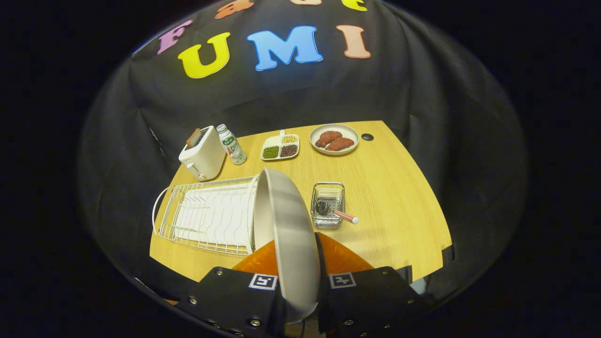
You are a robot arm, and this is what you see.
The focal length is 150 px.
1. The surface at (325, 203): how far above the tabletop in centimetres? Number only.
2.0
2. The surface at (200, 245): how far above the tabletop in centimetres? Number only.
0.0
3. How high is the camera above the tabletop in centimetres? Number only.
40.4
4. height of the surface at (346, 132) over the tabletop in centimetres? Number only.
2.0
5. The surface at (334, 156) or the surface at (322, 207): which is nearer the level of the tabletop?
surface at (334, 156)
